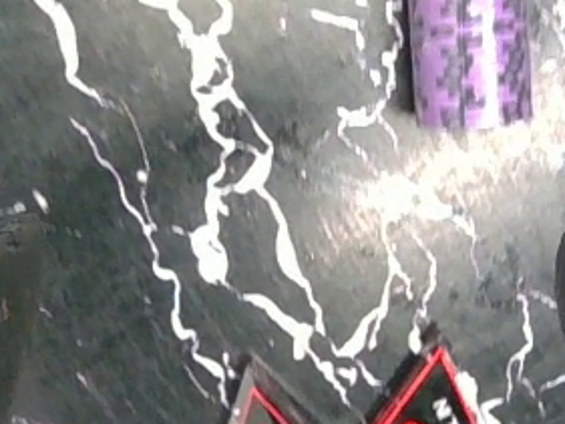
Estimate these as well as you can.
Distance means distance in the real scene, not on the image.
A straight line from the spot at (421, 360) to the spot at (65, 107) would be 16 cm long.
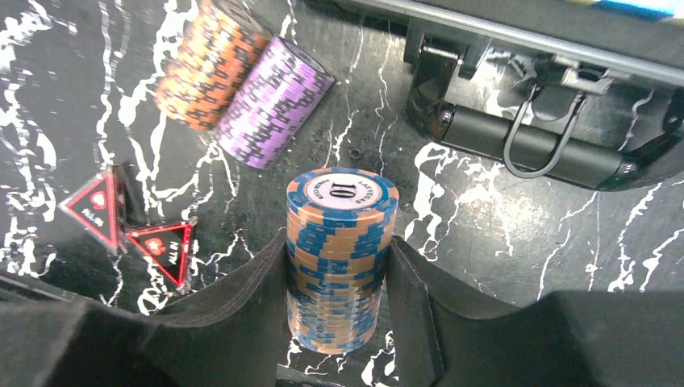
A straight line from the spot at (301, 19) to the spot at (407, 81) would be 7 cm long.
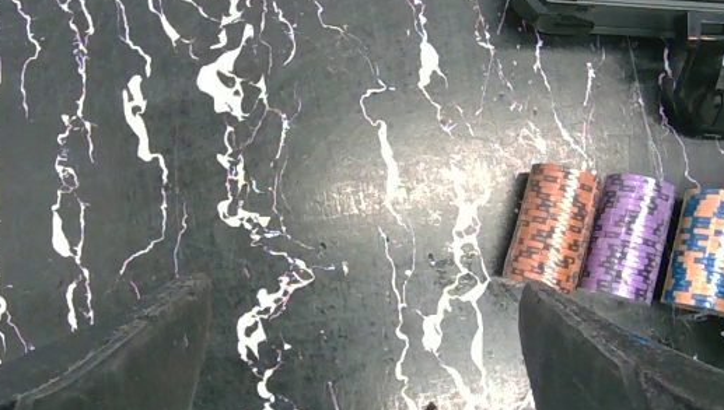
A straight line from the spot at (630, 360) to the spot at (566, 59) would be 32 cm long.
